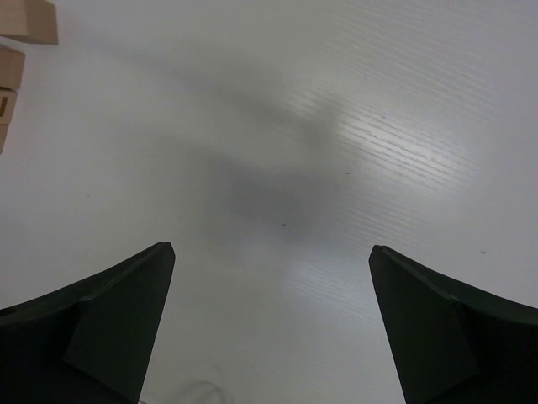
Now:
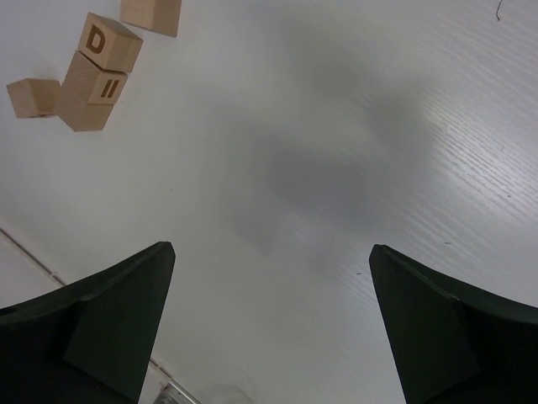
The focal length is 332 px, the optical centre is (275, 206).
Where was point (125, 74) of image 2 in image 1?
[13, 90]
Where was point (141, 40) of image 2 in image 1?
[23, 54]
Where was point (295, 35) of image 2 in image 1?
[169, 21]
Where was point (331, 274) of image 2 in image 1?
[259, 232]
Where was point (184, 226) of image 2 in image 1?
[110, 229]
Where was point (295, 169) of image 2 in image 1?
[201, 142]
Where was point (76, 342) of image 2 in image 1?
on the gripper
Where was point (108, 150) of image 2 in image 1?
[13, 173]
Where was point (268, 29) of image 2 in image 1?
[144, 20]
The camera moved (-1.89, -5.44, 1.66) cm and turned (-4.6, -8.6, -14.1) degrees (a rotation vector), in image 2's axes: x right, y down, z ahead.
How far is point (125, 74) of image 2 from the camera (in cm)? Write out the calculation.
Same point in image 1: (13, 90)
Lens distortion: small
Corrected for the turn = (13, 90) rotated by (4.6, 8.6, 14.1) degrees = (113, 20)
Parallax in y = 20 - 74 = -54 px
Pixels from centre = 20 - 206 = -186 px
Depth = (focal length × move down - pixels from centre × move ahead) / parallax = (332 × (-5.44) - (-186) × 1.66) / (-54) = (-1806.08 - (-308.76)) / (-54) = -1497.32 / (-54) = 27.7 cm
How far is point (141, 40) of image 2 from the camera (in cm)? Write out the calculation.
Same point in image 1: (23, 54)
Lens distortion: small
Corrected for the turn = (23, 54) rotated by (4.6, 8.6, 14.1) degrees = (128, -14)
Parallax in y = -14 - 40 = -54 px
Pixels from centre = -14 - 206 = -220 px
Depth = (focal length × move down - pixels from centre × move ahead) / parallax = (332 × (-5.44) - (-220) × 1.66) / (-54) = (-1806.08 - (-365.2)) / (-54) = -1440.88 / (-54) = 26.7 cm
